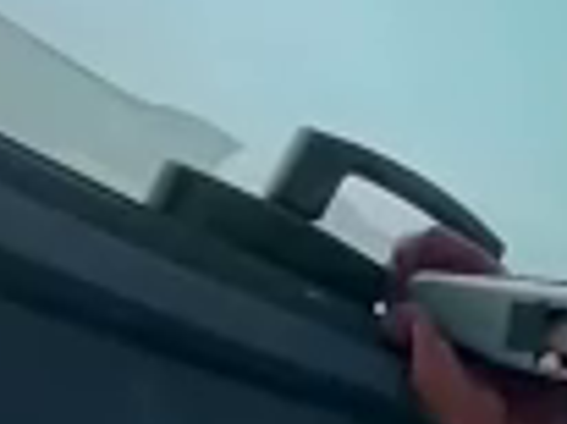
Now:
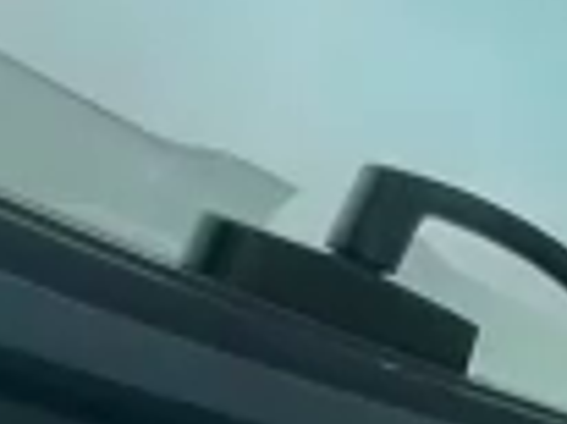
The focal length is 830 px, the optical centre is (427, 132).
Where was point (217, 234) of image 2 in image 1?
[177, 179]
